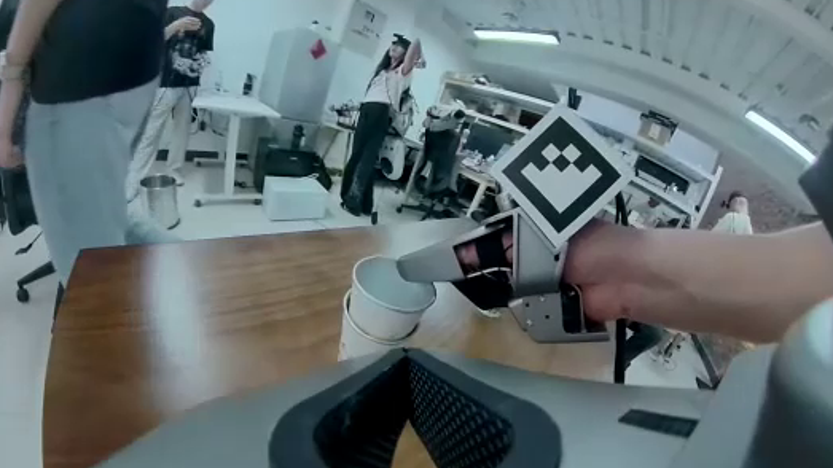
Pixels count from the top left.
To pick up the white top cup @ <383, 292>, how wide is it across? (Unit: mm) 60 millimetres wide.
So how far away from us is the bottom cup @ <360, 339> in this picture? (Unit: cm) I'd say 19.6 centimetres.
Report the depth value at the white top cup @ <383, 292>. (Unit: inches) I'd say 8.7 inches.
